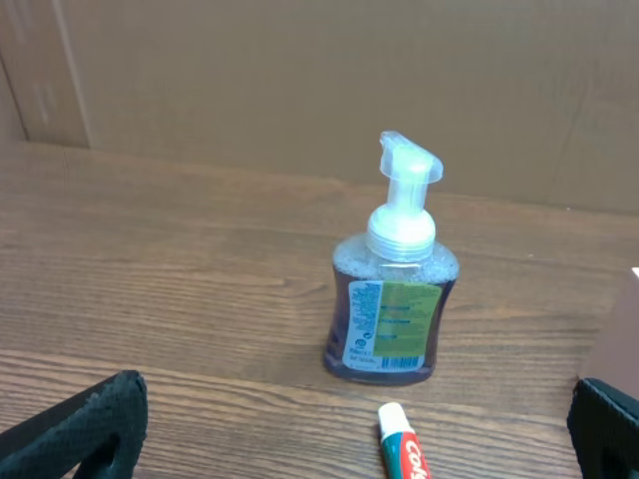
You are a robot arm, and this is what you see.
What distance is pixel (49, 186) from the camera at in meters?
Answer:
0.558m
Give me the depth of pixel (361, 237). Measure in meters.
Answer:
0.279m
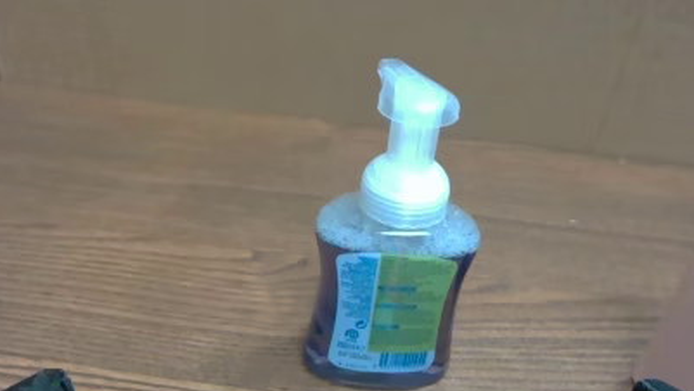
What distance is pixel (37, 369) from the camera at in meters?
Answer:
0.302m
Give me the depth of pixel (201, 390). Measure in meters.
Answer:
0.300m
